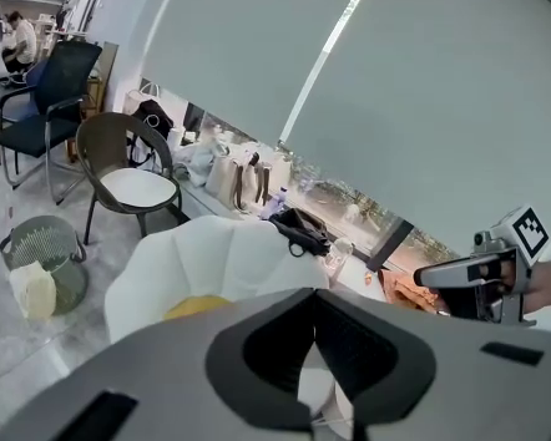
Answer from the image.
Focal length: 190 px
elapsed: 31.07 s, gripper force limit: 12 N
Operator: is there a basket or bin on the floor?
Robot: Yes, there's a basket-like bin on the floor at the left.
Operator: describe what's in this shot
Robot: A tilted wrist-camera view of a room with two chairs, a bin, a big white petal-shaped cushion, a cluttered window ledge under pale blinds, and a second gripper with a square marker at the right.
Operator: Please determine how far apart the seat near (215,259) and pixel (272,257) are. Measure in centimeters. Leave out the unit.
Robot: 24.0
Operator: Distance of pixel (272,257) from the lens, in centimeters? Leave out the unit.
Robot: 77.2
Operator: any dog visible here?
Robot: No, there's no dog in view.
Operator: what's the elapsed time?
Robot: 31.07 s
Operator: From the camera, how far is pixel (225,242), in centimeters? Leave out the unit.
Robot: 79.7
Operator: distance from camera to the seat near (215,259), in centimeters? Leave out the unit.
Robot: 79.2
